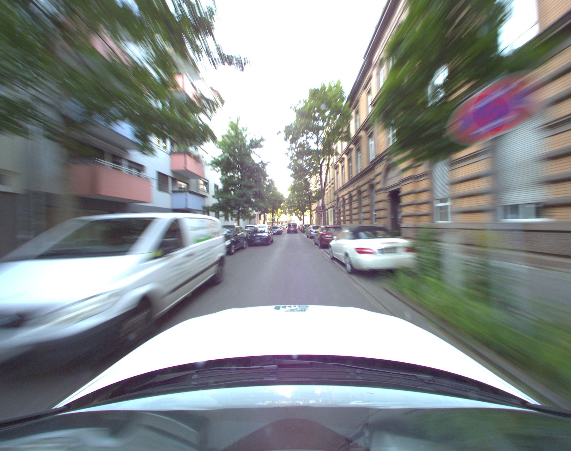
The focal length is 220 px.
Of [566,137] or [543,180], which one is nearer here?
[566,137]

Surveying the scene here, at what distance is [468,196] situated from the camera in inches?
308

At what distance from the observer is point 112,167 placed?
29.4 ft

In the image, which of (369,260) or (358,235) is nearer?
(369,260)

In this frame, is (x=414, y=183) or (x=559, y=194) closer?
(x=559, y=194)

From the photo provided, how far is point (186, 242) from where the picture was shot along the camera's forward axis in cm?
427

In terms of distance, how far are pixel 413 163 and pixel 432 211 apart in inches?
309

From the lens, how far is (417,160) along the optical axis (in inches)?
152

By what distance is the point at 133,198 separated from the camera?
995 cm

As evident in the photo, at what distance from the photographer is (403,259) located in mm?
5685

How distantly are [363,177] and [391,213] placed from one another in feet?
18.7

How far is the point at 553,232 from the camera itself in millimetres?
5259

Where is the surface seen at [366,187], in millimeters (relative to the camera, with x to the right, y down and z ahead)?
(7002, -3241, 18587)

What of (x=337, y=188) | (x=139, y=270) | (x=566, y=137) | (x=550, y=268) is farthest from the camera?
(x=337, y=188)

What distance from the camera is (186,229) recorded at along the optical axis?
4.32 meters

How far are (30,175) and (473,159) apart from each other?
14946mm

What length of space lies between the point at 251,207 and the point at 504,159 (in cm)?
1447

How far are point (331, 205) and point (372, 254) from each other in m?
30.9

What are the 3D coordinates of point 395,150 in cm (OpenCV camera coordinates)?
(194, -131, 377)

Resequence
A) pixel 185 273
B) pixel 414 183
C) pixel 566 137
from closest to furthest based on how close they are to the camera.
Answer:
pixel 185 273
pixel 566 137
pixel 414 183

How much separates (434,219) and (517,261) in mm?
4293

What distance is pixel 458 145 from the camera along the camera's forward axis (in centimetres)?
289

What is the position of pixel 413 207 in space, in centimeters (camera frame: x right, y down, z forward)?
(665, -93, 1108)
